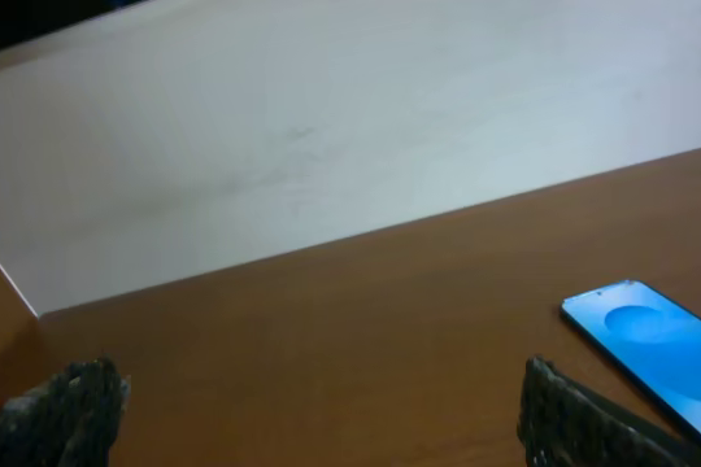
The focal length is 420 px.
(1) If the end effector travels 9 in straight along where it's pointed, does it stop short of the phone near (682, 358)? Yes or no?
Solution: No
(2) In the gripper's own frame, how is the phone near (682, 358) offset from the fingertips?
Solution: 9.7 in right / 5.3 in down / 6.1 in forward
